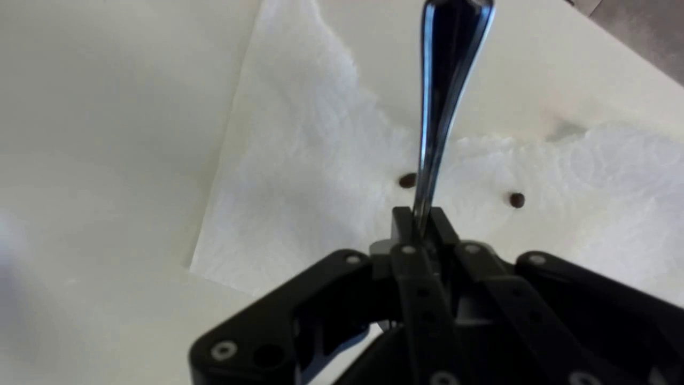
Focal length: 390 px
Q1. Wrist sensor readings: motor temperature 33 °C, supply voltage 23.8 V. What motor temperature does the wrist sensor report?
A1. The reported motor temperature is 33 °C.

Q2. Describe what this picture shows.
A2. A black gripper holds a shiny metal utensil by its handle above a pale surface with torn white paper towel and two small dark brown bean-like pieces on it.

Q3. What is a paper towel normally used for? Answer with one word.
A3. Wiping

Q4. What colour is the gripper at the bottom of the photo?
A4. The gripper is black.

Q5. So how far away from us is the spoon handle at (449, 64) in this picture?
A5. around 5.0 in

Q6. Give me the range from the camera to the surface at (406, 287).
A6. around 3.9 in

